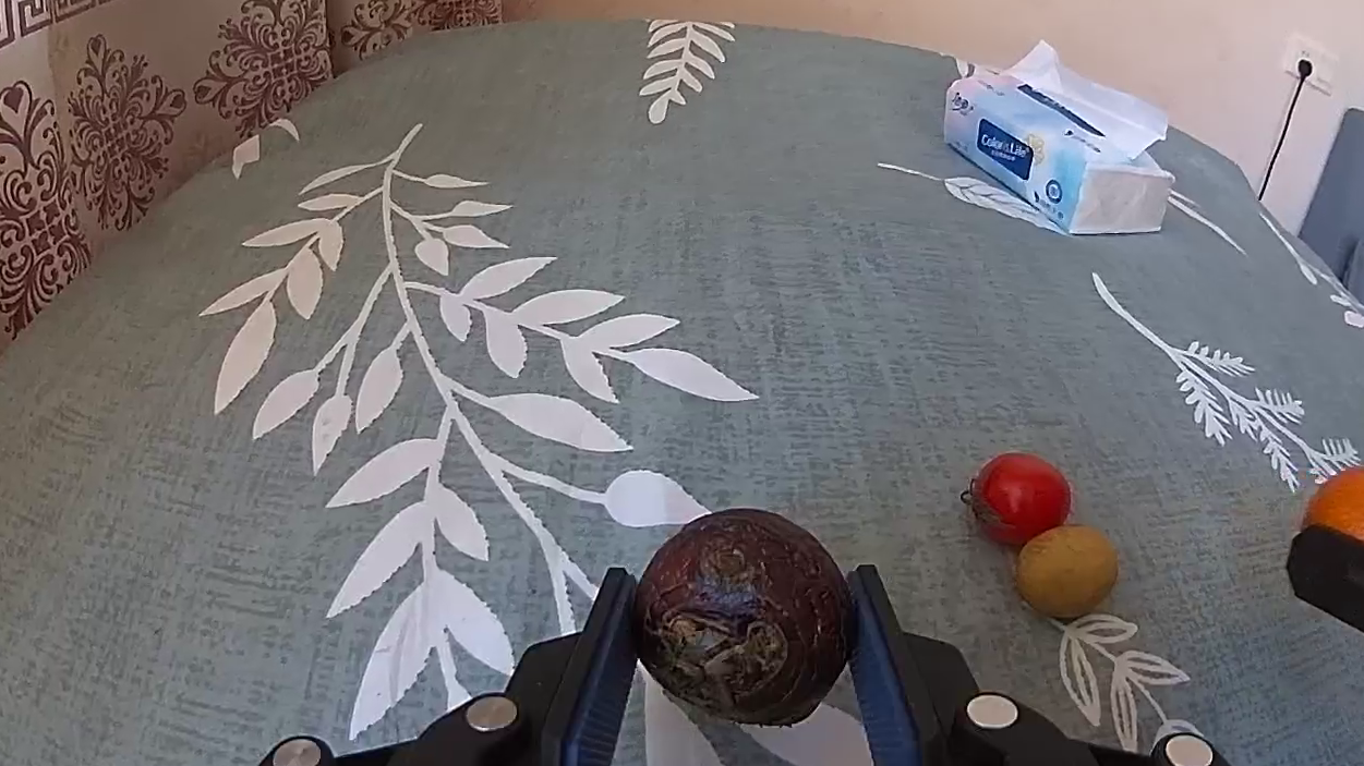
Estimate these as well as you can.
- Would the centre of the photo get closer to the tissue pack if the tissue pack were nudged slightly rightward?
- No
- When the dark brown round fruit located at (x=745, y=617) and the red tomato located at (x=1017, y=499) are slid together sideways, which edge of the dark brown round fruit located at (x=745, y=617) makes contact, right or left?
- Right
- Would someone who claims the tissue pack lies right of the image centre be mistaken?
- No
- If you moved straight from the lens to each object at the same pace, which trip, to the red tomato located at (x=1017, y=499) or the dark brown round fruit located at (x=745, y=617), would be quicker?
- The dark brown round fruit
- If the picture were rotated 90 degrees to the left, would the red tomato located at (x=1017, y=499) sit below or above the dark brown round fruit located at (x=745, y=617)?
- Above
